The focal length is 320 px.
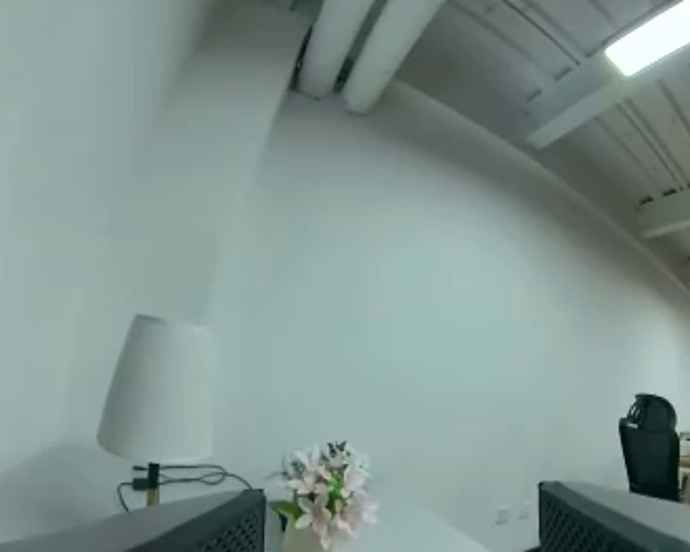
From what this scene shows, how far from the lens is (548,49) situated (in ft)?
4.429

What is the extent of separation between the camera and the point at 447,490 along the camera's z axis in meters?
1.197

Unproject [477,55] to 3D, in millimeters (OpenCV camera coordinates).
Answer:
(688, -1264, 1528)

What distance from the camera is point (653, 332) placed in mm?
2004

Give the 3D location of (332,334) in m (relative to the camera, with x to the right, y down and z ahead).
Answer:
(-0.052, 0.228, 1.220)

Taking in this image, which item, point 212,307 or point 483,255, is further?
point 483,255

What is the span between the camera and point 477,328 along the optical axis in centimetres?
141.9

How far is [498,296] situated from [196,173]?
4.689 feet

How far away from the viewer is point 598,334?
171.7 cm

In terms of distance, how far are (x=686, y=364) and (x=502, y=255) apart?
317.3 cm

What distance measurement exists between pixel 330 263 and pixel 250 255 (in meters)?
0.309

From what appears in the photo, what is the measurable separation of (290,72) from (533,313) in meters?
1.674

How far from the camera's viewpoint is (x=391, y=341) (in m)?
1.281

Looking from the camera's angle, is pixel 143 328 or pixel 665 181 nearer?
pixel 143 328

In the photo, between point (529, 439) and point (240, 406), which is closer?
point (240, 406)

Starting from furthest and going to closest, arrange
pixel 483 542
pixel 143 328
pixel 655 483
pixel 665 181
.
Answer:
1. pixel 665 181
2. pixel 483 542
3. pixel 655 483
4. pixel 143 328

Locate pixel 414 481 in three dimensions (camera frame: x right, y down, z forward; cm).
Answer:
(28.1, 88.8, 116.5)

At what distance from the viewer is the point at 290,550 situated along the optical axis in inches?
16.46

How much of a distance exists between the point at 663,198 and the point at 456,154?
83.90 inches

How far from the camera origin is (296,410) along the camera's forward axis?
1.115 metres

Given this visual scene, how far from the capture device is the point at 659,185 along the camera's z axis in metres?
1.857

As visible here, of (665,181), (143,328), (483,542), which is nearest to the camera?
(143,328)

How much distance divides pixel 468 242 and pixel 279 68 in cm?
115.2
